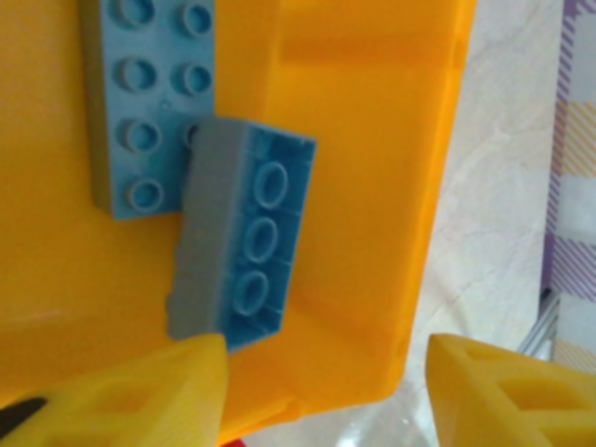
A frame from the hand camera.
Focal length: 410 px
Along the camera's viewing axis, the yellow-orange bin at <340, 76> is 13.6 cm out.
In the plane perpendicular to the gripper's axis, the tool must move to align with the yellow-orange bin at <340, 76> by 0.5 cm to the right and 5.0 cm up.
